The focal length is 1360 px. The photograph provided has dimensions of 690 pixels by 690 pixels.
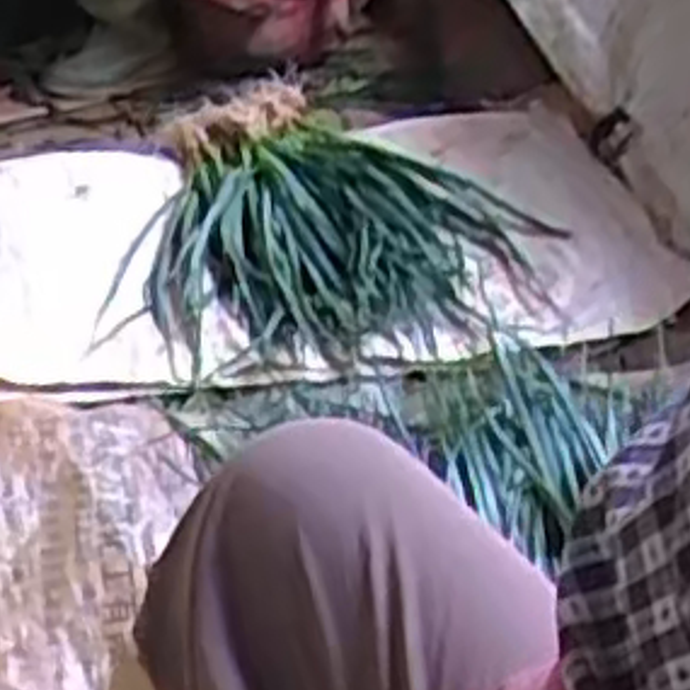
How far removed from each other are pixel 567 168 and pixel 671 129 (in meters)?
0.13

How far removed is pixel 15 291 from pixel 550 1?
28.74 inches

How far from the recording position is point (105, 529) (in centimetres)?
103.9

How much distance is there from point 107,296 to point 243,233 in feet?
0.59

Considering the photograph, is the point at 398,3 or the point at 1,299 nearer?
the point at 1,299

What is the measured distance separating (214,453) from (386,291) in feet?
1.25

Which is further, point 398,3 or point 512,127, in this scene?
point 398,3

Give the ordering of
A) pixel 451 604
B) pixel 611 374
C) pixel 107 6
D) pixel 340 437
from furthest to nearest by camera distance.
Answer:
1. pixel 107 6
2. pixel 611 374
3. pixel 340 437
4. pixel 451 604

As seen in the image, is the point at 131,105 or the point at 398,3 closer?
the point at 131,105

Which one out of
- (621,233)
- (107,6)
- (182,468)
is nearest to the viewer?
(182,468)

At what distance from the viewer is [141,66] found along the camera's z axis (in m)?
2.06

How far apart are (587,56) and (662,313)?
1.273ft

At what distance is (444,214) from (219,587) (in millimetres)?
1116

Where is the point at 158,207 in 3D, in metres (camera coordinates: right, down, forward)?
(-0.229, -0.169, 1.668)

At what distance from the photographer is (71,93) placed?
6.646ft

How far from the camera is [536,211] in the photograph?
1.64m

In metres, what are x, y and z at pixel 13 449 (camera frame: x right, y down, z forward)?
(-0.271, 0.085, 1.092)

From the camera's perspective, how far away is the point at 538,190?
1658 mm

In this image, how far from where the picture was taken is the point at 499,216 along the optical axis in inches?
64.34

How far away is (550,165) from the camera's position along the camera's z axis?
66.88 inches

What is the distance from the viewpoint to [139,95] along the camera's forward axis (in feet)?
6.68

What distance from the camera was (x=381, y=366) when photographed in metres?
1.41

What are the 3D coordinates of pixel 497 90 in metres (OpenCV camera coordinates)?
(0.209, -0.350, 1.935)
